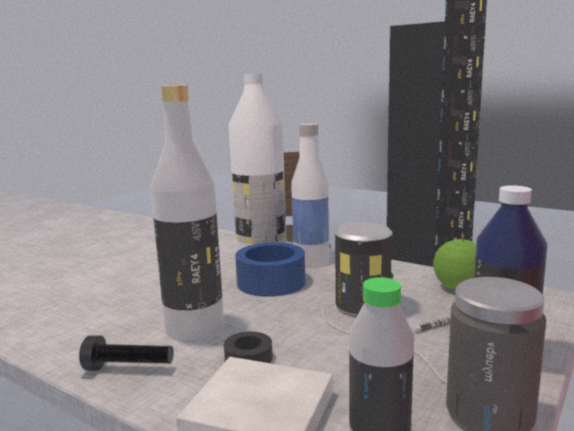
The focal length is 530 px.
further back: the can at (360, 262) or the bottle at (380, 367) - the can
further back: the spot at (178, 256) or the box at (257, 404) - the spot at (178, 256)
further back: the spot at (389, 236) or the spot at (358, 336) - the spot at (389, 236)
